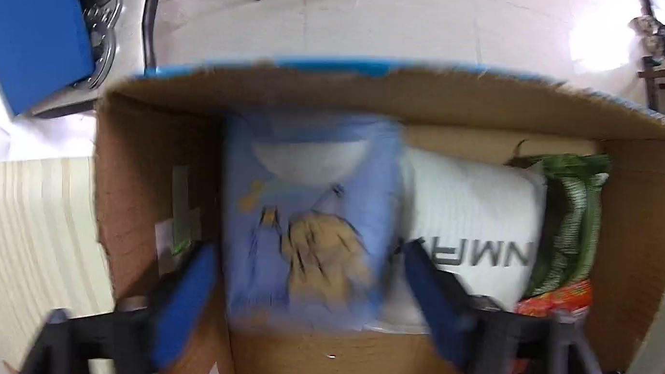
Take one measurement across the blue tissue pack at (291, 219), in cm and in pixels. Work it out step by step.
Physical span ≈ 8.1 cm
Edges: (224, 218), (394, 223)
Span in pixels = sqrt((394 - 224)^2 + (223 - 218)^2) = 170 px
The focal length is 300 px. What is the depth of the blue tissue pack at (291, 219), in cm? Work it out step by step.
Depth = focal length * physical span / span in pixels = 300 * 8.1 / 170 = 14.3 cm
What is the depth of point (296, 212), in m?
0.14
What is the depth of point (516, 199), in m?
0.12
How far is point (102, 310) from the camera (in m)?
0.21
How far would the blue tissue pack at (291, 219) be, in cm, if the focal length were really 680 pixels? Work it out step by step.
Depth = focal length * physical span / span in pixels = 680 * 8.1 / 170 = 32.4 cm
